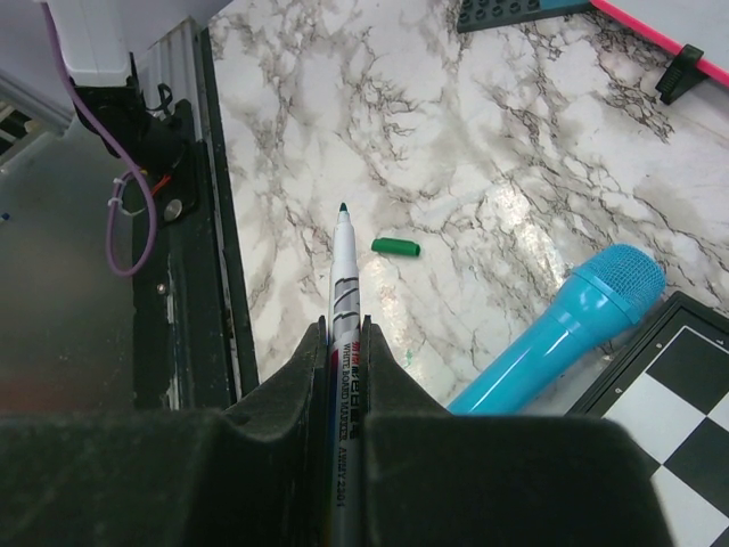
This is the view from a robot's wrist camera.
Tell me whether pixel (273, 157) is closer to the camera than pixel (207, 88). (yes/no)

yes

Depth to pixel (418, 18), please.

about 47.7 centimetres

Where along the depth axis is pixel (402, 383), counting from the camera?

about 9.7 centimetres

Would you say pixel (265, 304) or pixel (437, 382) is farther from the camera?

pixel (265, 304)

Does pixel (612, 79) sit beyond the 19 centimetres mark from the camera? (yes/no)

yes

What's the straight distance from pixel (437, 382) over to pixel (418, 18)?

about 38.4 centimetres

